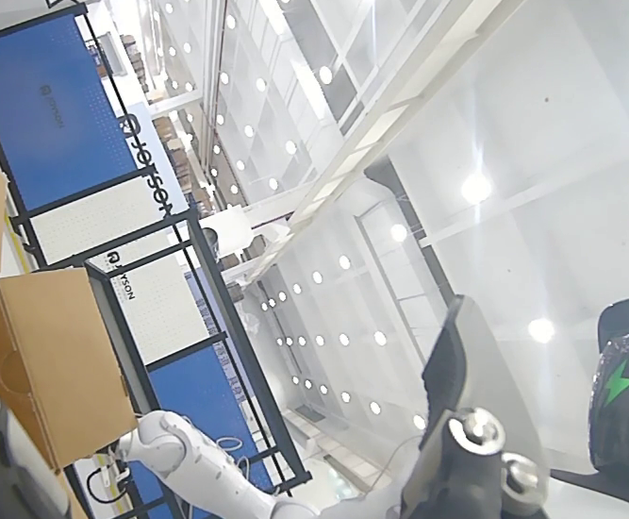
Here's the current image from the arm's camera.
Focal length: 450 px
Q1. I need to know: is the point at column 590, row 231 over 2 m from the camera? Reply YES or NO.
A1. YES

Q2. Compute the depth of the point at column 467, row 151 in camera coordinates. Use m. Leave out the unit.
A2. 5.47

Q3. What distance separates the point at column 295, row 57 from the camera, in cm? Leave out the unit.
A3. 567

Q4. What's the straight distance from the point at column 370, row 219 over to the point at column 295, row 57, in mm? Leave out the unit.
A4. 2338

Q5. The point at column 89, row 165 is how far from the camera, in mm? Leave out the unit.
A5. 3213

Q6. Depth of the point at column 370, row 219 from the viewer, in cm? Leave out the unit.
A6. 655

